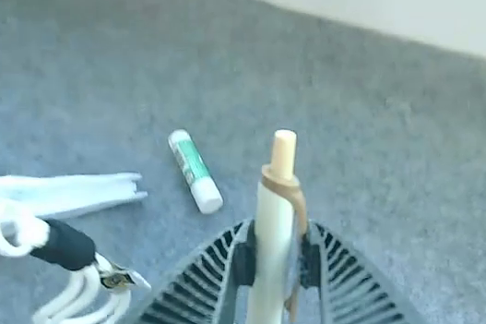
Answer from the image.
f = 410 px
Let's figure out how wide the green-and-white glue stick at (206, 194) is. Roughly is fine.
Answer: 0.02 m
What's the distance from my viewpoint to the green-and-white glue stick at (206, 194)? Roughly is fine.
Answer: 0.33 m
